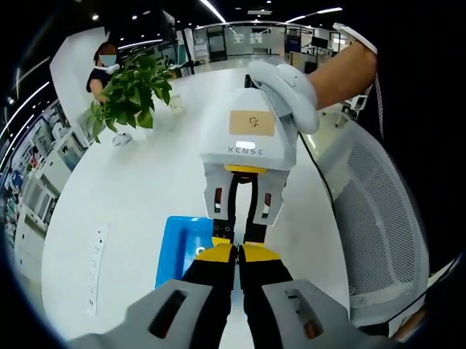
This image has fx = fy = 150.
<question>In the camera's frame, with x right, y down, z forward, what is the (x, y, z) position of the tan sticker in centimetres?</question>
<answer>(0.5, -3.1, 8.4)</answer>
